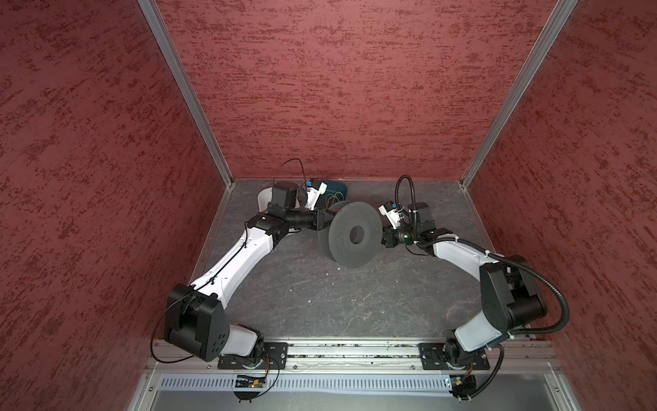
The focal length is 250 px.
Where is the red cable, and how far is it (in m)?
(426, 282), 0.916 m
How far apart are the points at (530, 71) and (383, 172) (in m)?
0.65
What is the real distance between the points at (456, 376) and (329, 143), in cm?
94.6
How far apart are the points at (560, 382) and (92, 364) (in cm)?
125.3
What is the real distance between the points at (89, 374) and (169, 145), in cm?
65.0
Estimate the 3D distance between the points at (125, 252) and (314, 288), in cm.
56.8
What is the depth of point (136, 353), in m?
0.71
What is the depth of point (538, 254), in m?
0.83
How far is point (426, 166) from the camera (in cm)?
119.6
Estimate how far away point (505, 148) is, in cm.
98.9
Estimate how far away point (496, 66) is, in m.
0.85
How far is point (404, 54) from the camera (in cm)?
81.4
